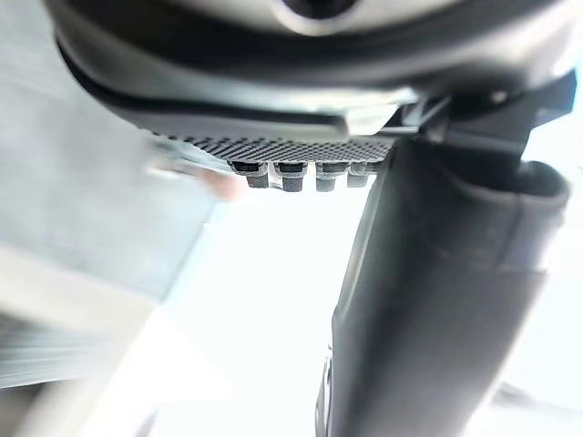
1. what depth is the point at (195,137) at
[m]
About 0.069 m
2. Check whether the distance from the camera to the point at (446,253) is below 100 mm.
Yes
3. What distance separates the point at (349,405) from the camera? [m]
About 0.061 m
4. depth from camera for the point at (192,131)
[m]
About 0.064 m
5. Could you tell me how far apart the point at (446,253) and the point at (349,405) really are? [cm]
About 4.1 cm
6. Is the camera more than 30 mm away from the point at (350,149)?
Yes
